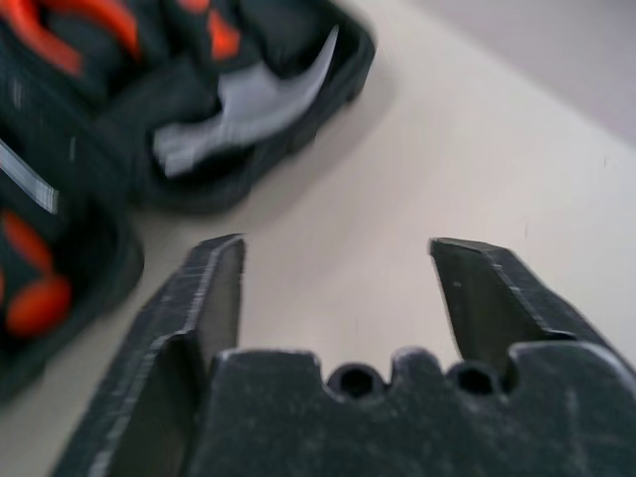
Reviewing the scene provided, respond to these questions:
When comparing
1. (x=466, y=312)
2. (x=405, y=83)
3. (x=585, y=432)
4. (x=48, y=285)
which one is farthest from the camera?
(x=405, y=83)

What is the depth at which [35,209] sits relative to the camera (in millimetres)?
152

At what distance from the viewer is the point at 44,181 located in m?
0.157

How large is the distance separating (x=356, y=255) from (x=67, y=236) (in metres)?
0.118

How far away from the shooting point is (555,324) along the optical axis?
0.062 meters

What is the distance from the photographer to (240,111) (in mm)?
175

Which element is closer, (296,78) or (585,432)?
(585,432)

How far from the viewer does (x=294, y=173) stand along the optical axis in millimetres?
189

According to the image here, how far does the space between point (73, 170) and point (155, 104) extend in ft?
0.143

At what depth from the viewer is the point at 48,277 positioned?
0.147 metres

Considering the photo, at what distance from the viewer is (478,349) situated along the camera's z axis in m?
0.082

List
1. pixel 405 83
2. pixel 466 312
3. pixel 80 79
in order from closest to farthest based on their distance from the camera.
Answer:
pixel 466 312, pixel 80 79, pixel 405 83

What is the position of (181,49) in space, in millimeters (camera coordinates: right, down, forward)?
(-64, -92, 190)

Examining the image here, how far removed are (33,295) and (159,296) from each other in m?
0.108

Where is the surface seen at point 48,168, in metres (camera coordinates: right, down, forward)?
(-0.108, -0.028, 0.160)

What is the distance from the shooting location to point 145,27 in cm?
18.6

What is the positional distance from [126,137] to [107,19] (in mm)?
69

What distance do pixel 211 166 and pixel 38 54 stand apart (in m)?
0.095

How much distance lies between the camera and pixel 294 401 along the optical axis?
0.176 feet

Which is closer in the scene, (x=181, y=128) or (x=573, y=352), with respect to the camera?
(x=573, y=352)

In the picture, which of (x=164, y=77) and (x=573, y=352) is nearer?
(x=573, y=352)

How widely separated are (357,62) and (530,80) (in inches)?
4.27

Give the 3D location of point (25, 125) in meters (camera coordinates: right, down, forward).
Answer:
(-0.121, -0.047, 0.165)
